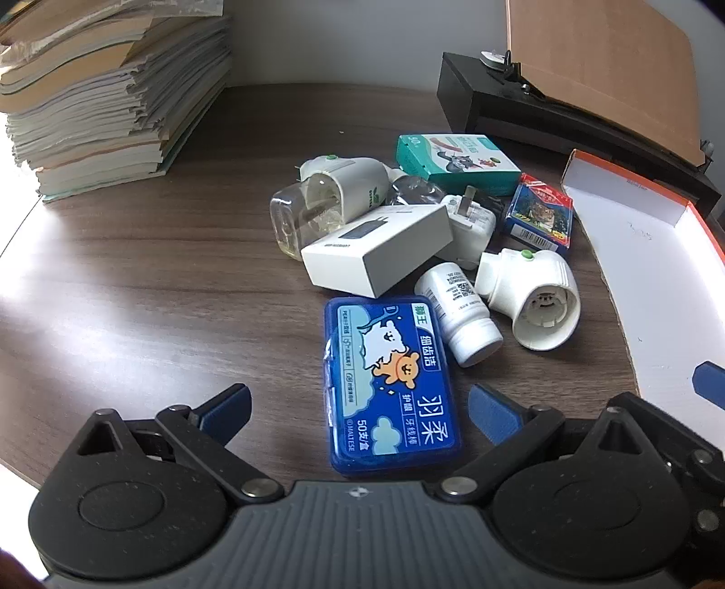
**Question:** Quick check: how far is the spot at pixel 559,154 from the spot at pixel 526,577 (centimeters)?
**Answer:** 49 cm

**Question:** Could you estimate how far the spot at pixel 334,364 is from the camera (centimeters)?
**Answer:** 16 cm

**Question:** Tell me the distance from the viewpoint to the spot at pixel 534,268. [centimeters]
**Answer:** 18 cm

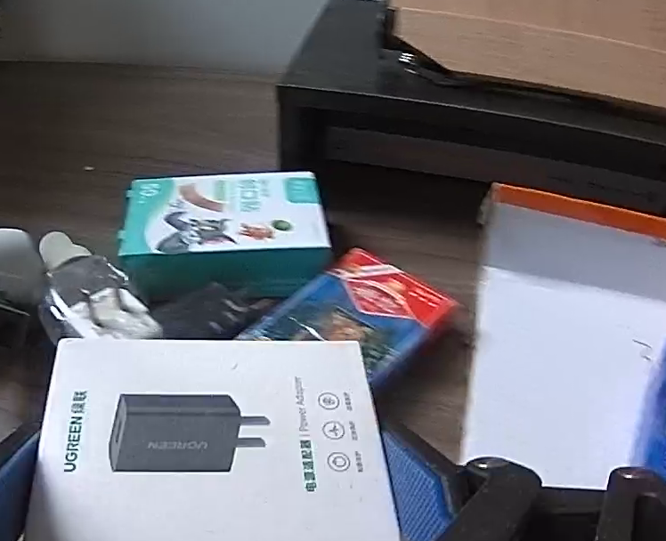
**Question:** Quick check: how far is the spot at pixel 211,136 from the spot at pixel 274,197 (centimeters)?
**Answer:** 14 cm

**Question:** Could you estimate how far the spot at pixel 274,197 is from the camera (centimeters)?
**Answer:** 34 cm

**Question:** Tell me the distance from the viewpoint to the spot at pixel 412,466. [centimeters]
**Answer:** 11 cm

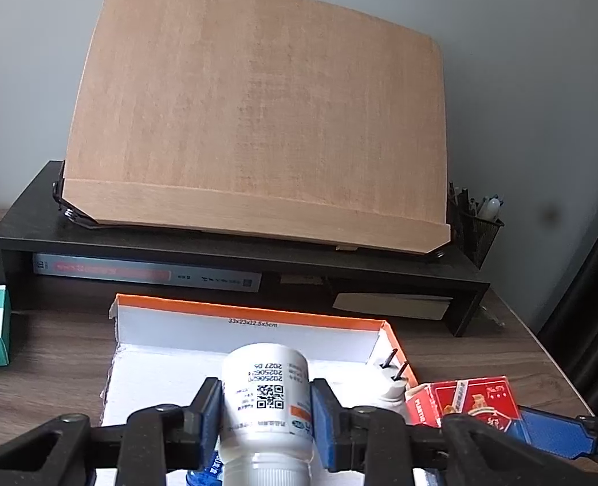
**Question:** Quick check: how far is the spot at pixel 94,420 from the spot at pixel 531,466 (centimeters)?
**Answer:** 28 cm

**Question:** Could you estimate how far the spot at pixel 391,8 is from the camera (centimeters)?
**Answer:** 48 cm

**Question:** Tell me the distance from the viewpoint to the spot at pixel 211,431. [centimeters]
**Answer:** 11 cm

